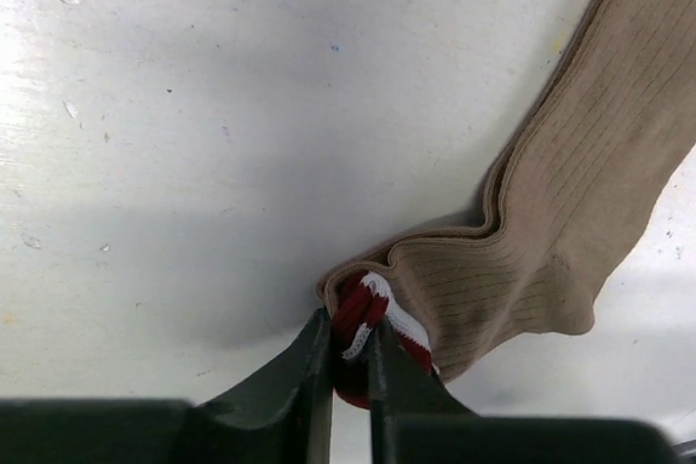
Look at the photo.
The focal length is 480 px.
What's the distance between the gripper's fingertips and the taupe sock, in centimeters?
12.7

